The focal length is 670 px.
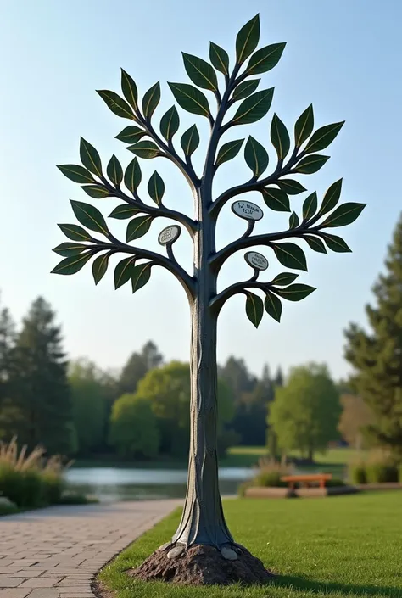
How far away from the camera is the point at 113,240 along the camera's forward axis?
21.4 ft

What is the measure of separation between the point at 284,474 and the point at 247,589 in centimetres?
1561

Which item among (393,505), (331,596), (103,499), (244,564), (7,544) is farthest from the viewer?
(103,499)

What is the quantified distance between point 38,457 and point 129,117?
11714mm

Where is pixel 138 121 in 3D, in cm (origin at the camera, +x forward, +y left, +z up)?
(662, 62, 175)

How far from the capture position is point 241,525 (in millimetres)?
9992

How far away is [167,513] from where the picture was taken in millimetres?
13070

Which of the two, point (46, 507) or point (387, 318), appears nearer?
point (46, 507)

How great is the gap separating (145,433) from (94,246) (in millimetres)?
48307

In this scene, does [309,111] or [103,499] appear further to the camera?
[103,499]

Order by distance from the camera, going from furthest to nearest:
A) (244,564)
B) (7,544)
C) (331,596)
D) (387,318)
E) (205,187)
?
1. (387,318)
2. (7,544)
3. (205,187)
4. (244,564)
5. (331,596)

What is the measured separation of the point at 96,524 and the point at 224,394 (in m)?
50.6

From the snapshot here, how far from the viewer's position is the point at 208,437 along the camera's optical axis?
5.92 meters

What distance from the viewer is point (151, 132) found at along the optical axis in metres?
6.58

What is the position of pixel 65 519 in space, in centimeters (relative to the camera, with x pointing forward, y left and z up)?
(1141, 230, -375)

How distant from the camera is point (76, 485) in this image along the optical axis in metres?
26.4

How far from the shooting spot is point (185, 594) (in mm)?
4664

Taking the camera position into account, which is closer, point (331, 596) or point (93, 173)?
point (331, 596)

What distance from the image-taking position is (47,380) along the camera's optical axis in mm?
43062

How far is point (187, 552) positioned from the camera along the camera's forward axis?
5531mm

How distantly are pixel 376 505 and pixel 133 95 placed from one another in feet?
34.7

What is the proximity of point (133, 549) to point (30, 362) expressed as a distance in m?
38.1

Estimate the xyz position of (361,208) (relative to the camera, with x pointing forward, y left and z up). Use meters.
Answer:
(6.21, -1.49, 0.84)
